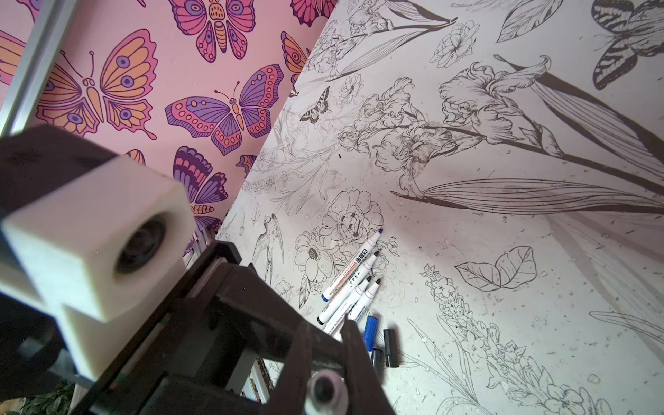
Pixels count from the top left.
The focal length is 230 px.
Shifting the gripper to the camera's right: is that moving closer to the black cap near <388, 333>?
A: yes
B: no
A
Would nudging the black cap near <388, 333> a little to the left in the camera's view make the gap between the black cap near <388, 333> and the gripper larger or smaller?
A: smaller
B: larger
A
